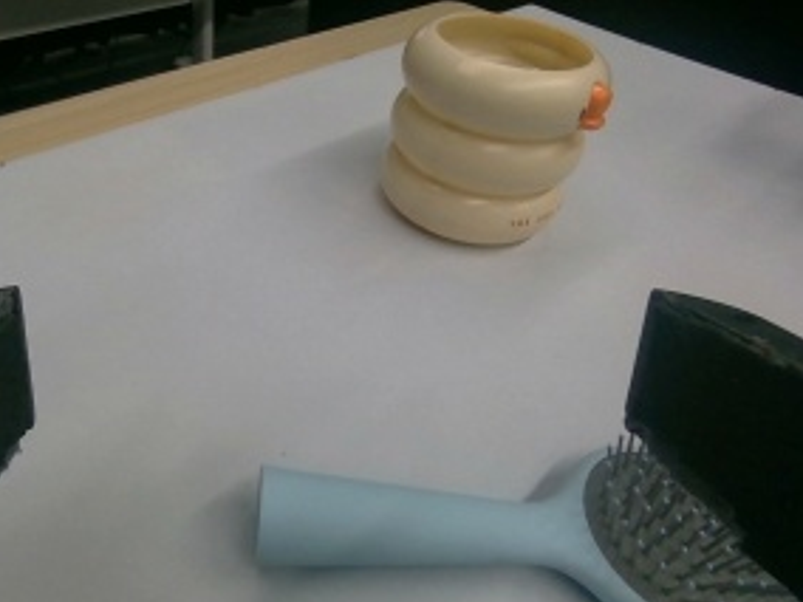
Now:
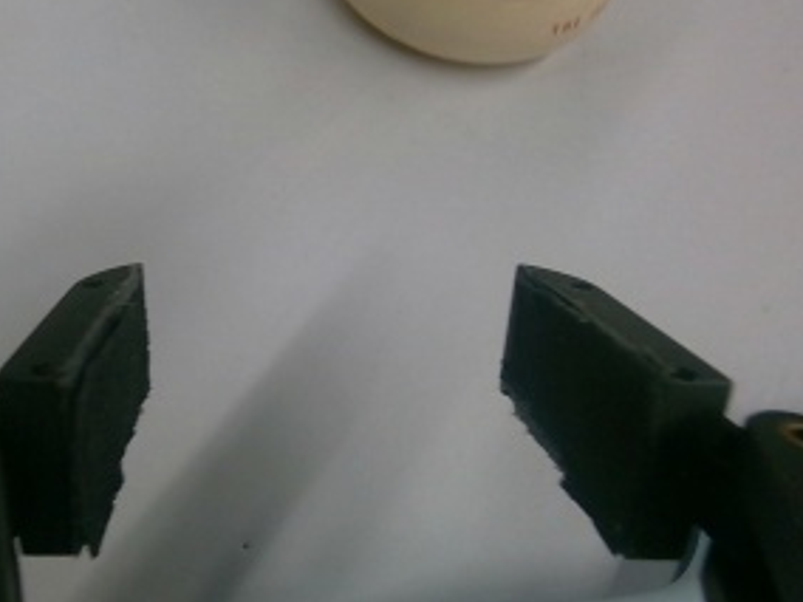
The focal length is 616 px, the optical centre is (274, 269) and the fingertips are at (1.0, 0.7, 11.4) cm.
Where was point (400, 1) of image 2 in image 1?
[420, 202]
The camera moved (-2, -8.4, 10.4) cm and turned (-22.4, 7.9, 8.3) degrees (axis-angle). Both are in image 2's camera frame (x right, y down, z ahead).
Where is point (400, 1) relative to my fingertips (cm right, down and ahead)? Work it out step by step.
Same point in image 1: (420, 202)
Lens distortion: small
Corrected for the turn = (420, 202) rotated by (22.4, -7.9, -8.3) degrees = (314, -79)
Parallax in x = 314 - 400 = -86 px
Pixels from centre = 314 - 274 = 40 px
Depth = (focal length * move right - pixels from centre * move ahead) / parallax = (616 * (-2) - 40 * 10.4) / (-86) = (-1232 - 416) / (-86) = -1648 / (-86) = 19.2 cm
Right of the camera = (x - centre x) * depth / focal length = (400 - 274) * 19.2 / 616 = 3.9 cm
Down from the camera = (y - centre y) * depth / focal length = (1 - 269) * 19.2 / 616 = -8.4 cm
From the fingertips = (right, down, depth) - fingertips = (3.9, -8.4, 19.2) - (1.0, 0.7, 11.4) = (2.9, -9.1, 7.8) cm
Between the fingers? no
